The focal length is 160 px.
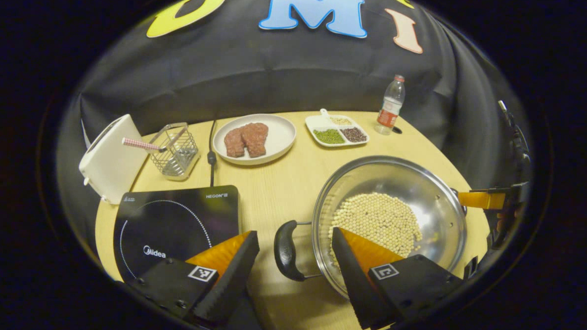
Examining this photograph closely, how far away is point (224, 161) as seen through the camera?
0.363 m

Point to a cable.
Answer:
[211,155]

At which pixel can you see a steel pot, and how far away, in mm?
(423,194), 232 mm

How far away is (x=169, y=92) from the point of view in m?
0.361

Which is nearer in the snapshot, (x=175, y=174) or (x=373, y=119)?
(x=175, y=174)

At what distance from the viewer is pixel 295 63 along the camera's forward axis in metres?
0.411

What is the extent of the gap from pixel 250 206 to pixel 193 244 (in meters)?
0.135

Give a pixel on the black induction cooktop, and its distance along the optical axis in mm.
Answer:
(172,224), 176 mm

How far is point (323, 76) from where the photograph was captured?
46.2 cm

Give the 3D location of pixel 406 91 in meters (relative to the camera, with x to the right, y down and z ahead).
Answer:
(0.533, -0.395, 0.525)

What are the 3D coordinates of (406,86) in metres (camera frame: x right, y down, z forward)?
(0.526, -0.413, 0.508)

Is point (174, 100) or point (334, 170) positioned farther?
point (174, 100)

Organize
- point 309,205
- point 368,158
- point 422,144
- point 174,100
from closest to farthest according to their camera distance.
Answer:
point 368,158 < point 309,205 < point 174,100 < point 422,144

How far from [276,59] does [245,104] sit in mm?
208

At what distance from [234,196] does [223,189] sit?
27 mm

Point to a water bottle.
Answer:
(389, 106)

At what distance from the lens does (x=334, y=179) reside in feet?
0.676

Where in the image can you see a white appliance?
[110,157]

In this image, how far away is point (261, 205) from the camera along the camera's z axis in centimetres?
27.9

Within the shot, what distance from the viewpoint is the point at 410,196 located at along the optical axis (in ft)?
0.815

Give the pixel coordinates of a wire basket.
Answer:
[175, 150]

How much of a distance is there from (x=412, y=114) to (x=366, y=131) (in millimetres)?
460

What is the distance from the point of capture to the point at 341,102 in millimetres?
550
